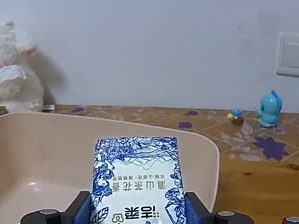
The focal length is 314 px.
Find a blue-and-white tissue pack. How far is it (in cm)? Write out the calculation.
Position in the image: (138, 190)
Opposite edges: (91, 197), (183, 194)
Size in pixels = sqrt((183 - 91)**2 + (197 - 194)**2) = 92 px
True size ~ 4.1 cm
Distance = focal length * true size / size in pixels = 314 * 4.1 / 92 = 14.0 cm
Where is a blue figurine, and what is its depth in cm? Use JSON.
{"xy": [270, 108], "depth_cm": 57.2}
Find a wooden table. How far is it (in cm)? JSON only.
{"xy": [274, 182], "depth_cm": 44.1}
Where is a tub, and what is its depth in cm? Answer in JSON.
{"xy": [23, 160], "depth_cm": 43.6}
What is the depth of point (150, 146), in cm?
15.3
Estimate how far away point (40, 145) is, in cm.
42.3
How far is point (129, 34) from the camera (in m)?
0.629
